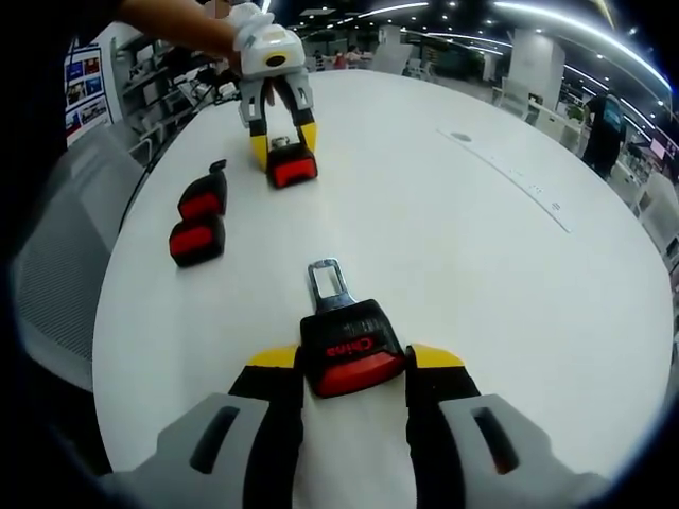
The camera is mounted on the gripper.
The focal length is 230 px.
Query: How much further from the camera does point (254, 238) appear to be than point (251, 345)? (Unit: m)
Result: 0.062 meters
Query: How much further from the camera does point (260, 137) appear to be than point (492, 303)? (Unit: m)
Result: 0.097 meters
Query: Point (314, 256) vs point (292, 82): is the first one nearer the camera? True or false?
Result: true
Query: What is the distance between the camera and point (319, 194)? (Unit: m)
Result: 0.226 meters
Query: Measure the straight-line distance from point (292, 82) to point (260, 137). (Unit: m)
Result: 0.087 meters
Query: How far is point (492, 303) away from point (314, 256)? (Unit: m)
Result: 0.142 meters
